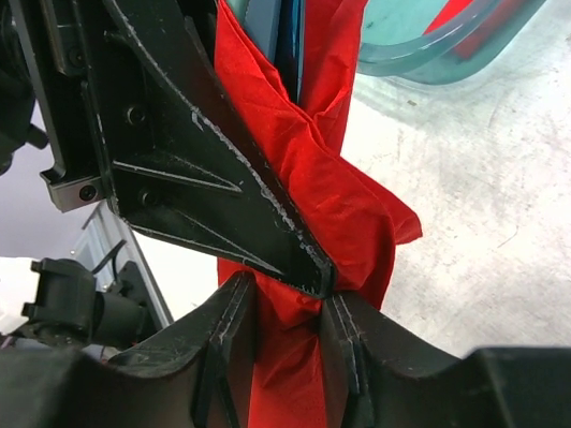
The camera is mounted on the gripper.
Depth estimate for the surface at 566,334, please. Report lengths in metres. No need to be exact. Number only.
0.25
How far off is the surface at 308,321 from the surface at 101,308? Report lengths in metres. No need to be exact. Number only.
0.43
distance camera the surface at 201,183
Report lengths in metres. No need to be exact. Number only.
0.13
